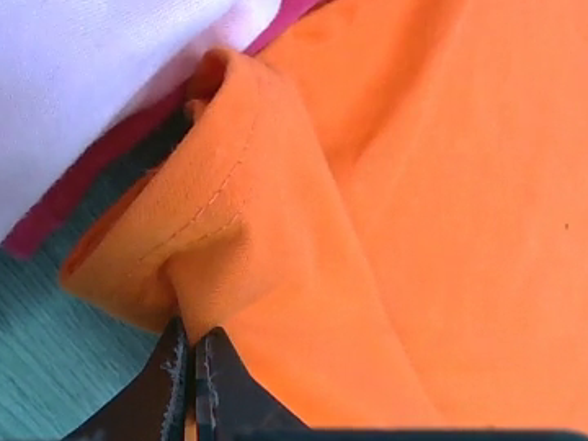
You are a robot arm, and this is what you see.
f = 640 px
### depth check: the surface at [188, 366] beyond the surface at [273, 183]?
no

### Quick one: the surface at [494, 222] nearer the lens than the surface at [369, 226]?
no

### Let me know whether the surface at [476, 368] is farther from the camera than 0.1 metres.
yes

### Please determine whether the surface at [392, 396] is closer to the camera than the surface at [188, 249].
no

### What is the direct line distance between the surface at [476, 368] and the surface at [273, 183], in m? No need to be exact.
0.18

